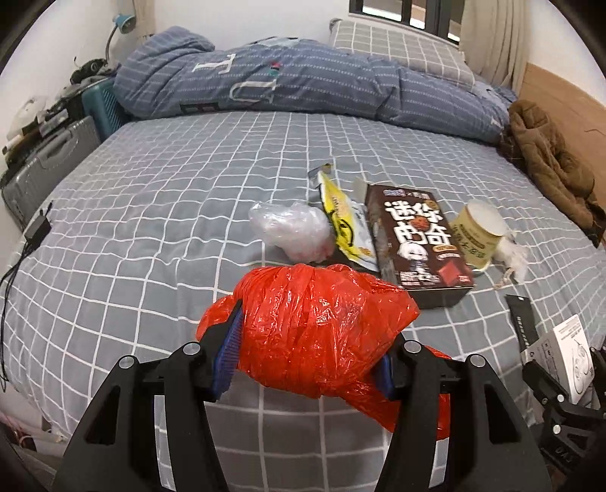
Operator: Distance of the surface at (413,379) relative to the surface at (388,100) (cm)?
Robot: 77.7
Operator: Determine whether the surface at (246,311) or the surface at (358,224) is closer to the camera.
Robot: surface at (246,311)
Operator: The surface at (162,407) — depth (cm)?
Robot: 13.5
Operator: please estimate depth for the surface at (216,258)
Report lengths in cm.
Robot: 24.0
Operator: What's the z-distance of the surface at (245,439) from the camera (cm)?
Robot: 12.6
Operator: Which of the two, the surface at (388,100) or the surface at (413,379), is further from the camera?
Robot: surface at (388,100)
